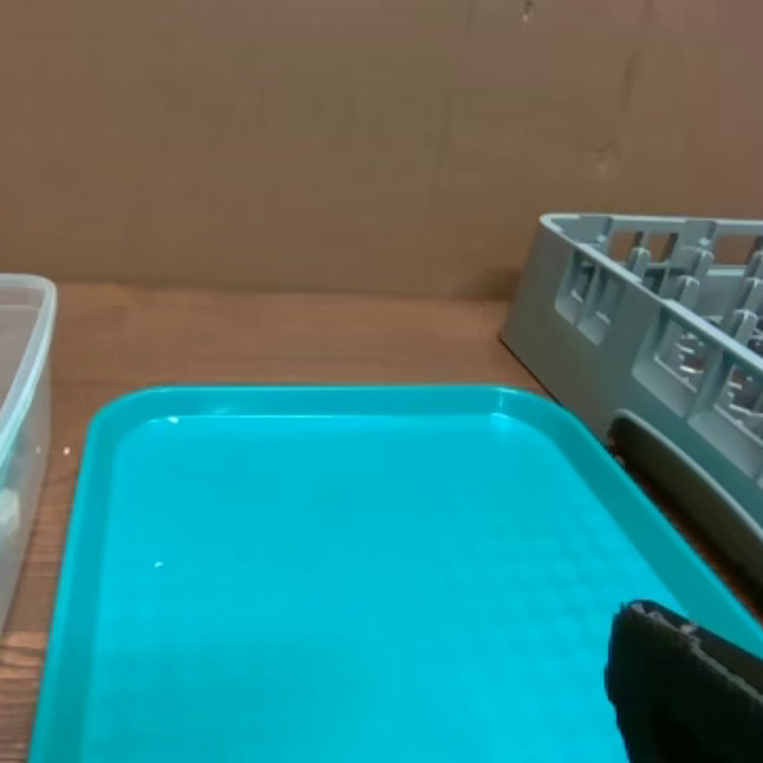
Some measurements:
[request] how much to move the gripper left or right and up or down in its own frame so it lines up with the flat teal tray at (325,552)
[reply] right 2.0 centimeters; down 15.2 centimeters
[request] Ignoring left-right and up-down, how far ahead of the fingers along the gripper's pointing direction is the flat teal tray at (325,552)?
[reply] 19.8 centimeters
